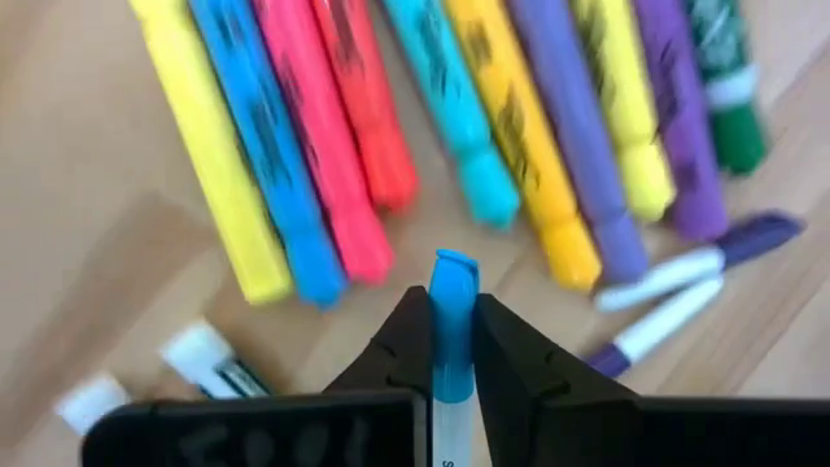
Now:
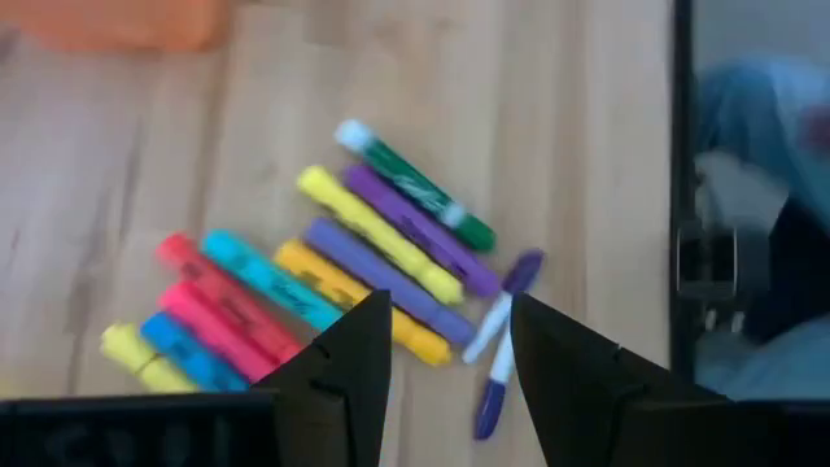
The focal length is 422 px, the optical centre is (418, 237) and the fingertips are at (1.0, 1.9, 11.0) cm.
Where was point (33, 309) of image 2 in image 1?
out of view
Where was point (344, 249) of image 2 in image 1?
[553, 36]
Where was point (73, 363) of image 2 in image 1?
out of view
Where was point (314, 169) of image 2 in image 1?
out of view
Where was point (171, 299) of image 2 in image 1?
out of view
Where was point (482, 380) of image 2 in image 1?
[596, 343]
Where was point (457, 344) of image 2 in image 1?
[610, 274]
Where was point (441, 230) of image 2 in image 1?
[701, 100]
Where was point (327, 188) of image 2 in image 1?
out of view
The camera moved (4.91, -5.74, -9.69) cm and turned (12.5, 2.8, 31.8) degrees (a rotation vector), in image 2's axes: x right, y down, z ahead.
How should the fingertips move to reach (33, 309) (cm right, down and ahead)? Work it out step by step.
Same point in image 1: out of view, so can't triangulate
Estimated depth ≈ 23.4 cm
Right of the camera ≈ -21.7 cm
Down from the camera ≈ 4.0 cm
From the fingertips = (right, down, depth) − fingertips = (-21.7, 4.0, 23.4) − (1.0, 1.9, 11.0) = (-22.7, 2.1, 12.4) cm
Would the fingertips close on that exact spot? no
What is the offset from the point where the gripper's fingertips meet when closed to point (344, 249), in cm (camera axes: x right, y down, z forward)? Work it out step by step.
Same point in image 1: (553, 36)
Lens distortion: small
With the camera's turn undone = (553, 36) rotated by (-12.5, -2.8, -31.8) degrees = (431, 106)
Shift in y = 106 − 249 = -143 px
Pixels from centre = 106 − 237 = -131 px
Depth = (focal length × move down − pixels from centre × move ahead) / shift = (422 × (-5.74) − (-131) × (-9.69)) / (-143) = (-2422.28 − 1269.39) / (-143) = -3691.67 / (-143) = 25.8 cm
Right of the camera = (x − centre x) × depth / focal length = (344 − 418) × 25.8 / 422 = -4.5 cm
Down from the camera = (y − centre y) × depth / focal length = (249 − 237) × 25.8 / 422 = 0.7 cm
From the fingertips = (right, down, depth) − fingertips = (-4.5, 0.7, 25.8) − (1.0, 1.9, 11.0) = (-5.5, -1.2, 14.8) cm
Would the fingertips close on that exact spot? no
